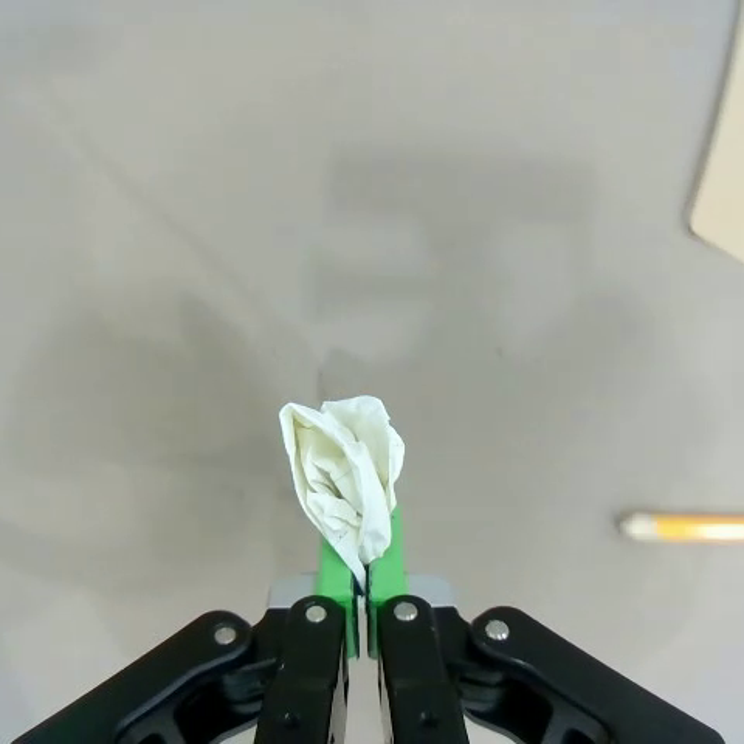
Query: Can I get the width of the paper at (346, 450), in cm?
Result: About 2.3 cm
